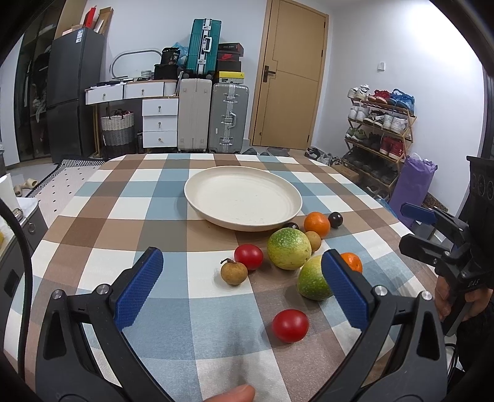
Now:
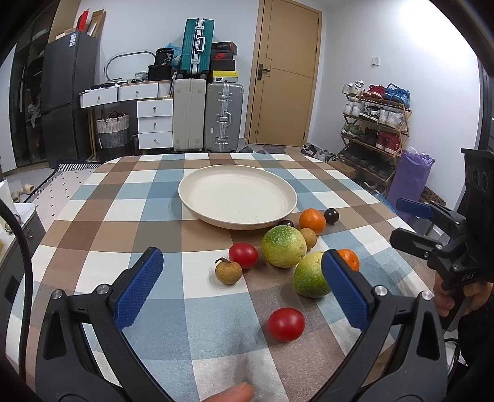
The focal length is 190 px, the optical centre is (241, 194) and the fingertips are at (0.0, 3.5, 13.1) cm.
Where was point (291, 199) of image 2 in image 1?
[297, 202]
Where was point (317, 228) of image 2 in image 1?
[321, 231]
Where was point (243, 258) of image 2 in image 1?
[248, 259]
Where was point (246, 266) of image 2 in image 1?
[252, 267]
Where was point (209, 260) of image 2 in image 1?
[214, 260]
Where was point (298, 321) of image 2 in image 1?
[302, 322]
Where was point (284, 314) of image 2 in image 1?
[288, 315]
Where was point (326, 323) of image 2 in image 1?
[329, 326]
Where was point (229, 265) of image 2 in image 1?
[235, 266]
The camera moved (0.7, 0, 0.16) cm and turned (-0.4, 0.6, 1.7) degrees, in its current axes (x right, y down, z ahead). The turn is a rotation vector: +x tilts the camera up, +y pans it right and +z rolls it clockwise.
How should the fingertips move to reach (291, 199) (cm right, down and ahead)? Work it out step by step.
In image 1: (297, 202)
Lens distortion: small
Without the rotation = (297, 202) rotated by (0.4, -0.6, -1.7) degrees = (295, 199)
Disparity in x = 295 - 291 = 4 px, too small to triangulate
Depth ≈ 34.7 cm
Right of the camera ≈ 9.4 cm
Down from the camera ≈ 1.0 cm
From the fingertips = (right, down, depth) - fingertips = (9.4, 1.0, 34.7) - (0.0, 3.5, 13.1) = (9.4, -2.5, 21.6) cm
Would closing now pinch that exact spot? no
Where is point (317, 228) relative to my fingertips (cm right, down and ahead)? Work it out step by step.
In image 1: (321, 231)
Lens distortion: small
Without the rotation = (321, 231) rotated by (0.4, -0.6, -1.7) degrees = (320, 227)
Disparity in x = 320 - 317 = 3 px, too small to triangulate
Depth ≈ 27.7 cm
Right of the camera ≈ 11.8 cm
Down from the camera ≈ 5.3 cm
From the fingertips = (right, down, depth) - fingertips = (11.8, 5.3, 27.7) - (0.0, 3.5, 13.1) = (11.8, 1.8, 14.6) cm
Would closing now pinch that exact spot? no
